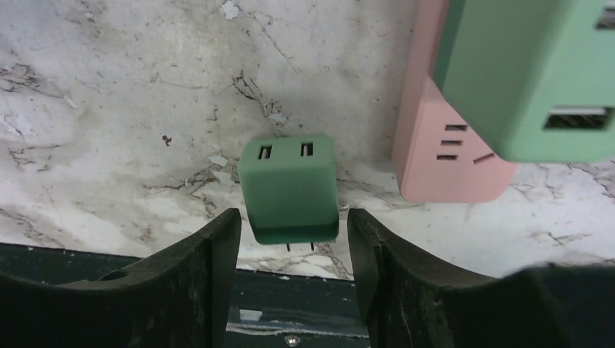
> What's the distance to the long pink power strip at [451, 170] from the camera position? Use meters. Number only.
0.12
> From the wrist camera view, how far is the small dark green square plug at [287, 164] from the fingertips? Use meters. Number only.
0.03
> Looking down from my wrist, is the long pink power strip at [451, 170] off to my left?
No.
